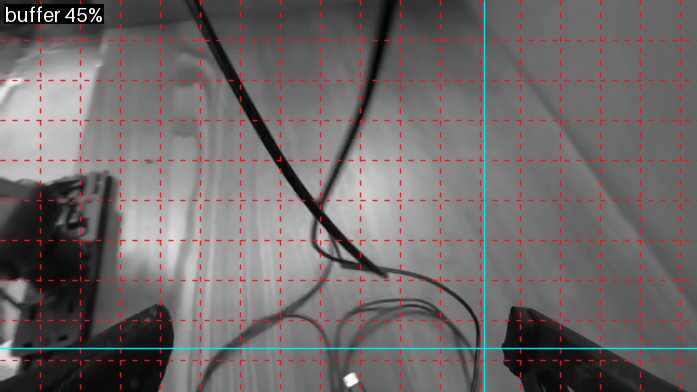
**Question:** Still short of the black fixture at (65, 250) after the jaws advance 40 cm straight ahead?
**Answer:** no

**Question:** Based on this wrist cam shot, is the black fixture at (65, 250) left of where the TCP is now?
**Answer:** yes

